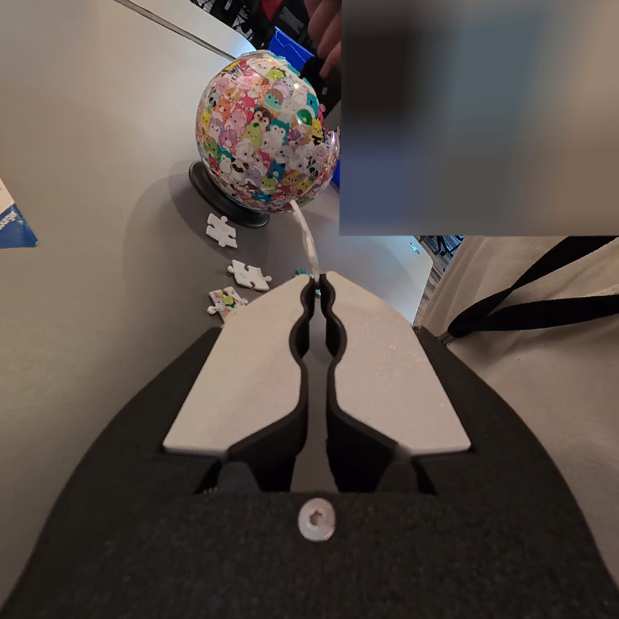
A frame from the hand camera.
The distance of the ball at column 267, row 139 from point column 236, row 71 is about 55 millimetres.
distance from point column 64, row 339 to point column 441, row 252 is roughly 4792 millimetres
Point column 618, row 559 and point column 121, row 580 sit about 204 millimetres from each other.
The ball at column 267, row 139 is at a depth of 236 millimetres.
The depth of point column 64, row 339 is 156 millimetres.
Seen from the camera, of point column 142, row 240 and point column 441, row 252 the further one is point column 441, row 252.
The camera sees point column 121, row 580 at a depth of 45 millimetres.
